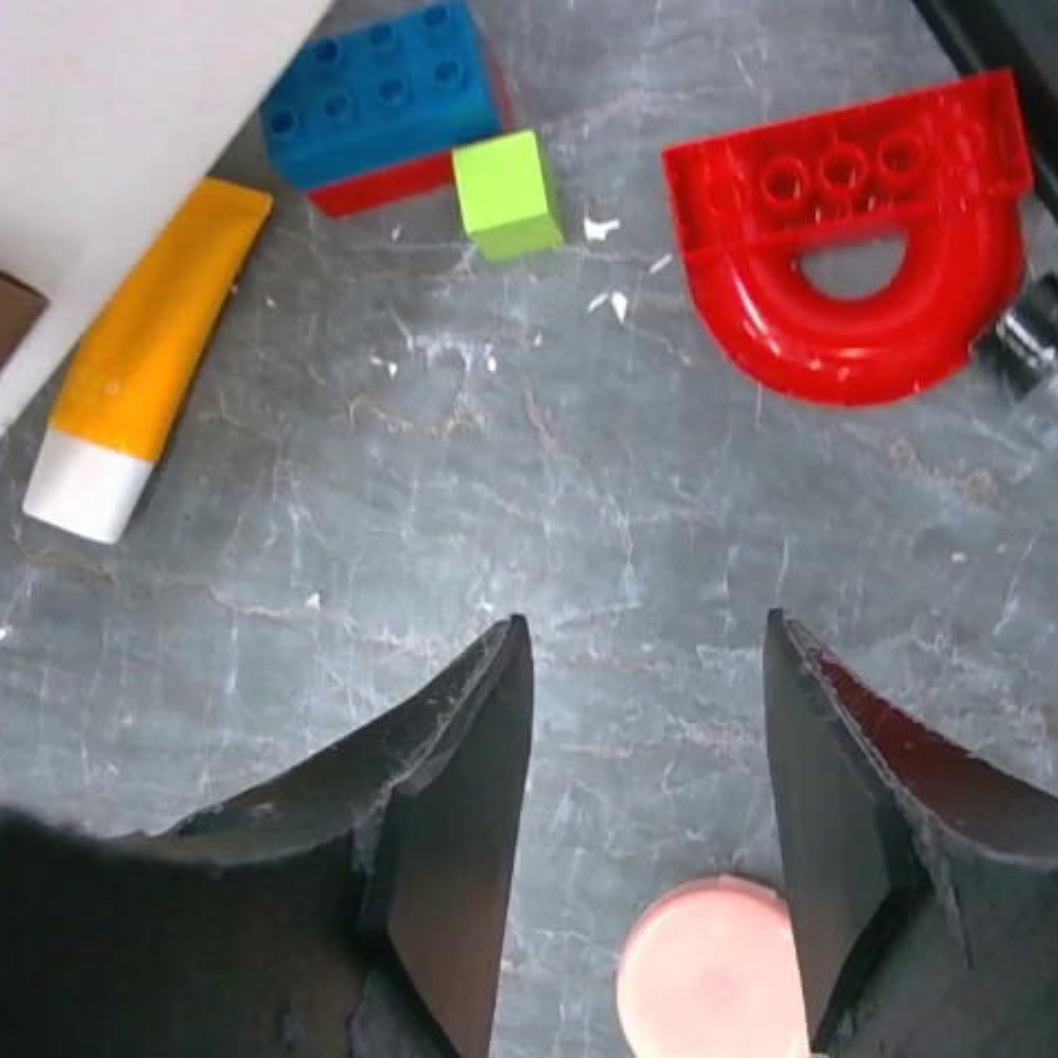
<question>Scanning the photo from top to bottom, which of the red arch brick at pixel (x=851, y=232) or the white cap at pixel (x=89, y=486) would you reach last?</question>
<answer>The white cap</answer>
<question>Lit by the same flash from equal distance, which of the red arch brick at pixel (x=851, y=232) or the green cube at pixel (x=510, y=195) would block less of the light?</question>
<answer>The green cube</answer>
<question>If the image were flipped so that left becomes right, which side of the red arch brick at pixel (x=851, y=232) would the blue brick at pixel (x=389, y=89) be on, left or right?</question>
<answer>Right</answer>
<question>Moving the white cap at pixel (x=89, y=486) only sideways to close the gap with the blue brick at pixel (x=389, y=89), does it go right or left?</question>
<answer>Right</answer>
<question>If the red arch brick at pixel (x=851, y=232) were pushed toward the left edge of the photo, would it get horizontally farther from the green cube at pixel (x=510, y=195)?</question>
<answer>No</answer>
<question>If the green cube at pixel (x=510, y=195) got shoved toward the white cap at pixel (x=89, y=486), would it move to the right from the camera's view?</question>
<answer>No</answer>
